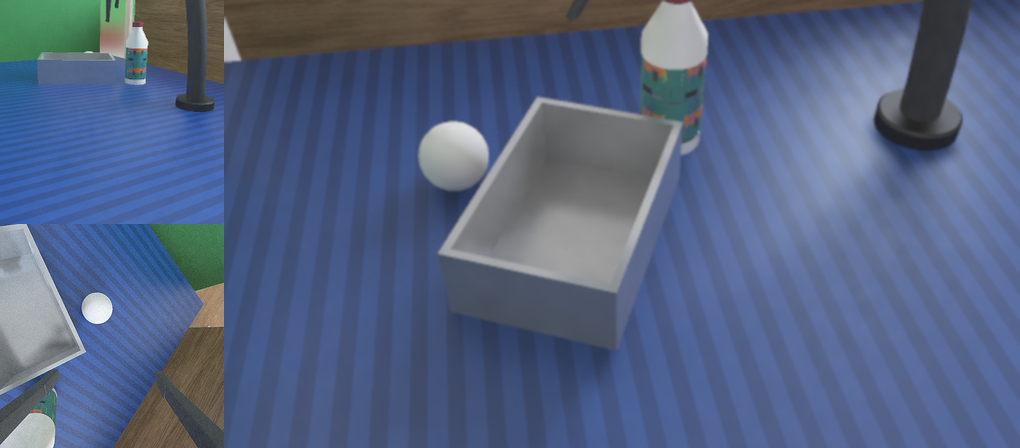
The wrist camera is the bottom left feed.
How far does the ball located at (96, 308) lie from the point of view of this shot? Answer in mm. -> 251mm from the camera.
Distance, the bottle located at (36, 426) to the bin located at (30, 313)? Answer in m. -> They're about 0.202m apart.
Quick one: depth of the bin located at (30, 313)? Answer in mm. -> Close to 264mm.
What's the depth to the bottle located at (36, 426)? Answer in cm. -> Its depth is about 16.4cm.
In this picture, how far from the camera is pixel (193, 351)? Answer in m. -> The depth is 0.524m.
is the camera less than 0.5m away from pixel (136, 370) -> Yes
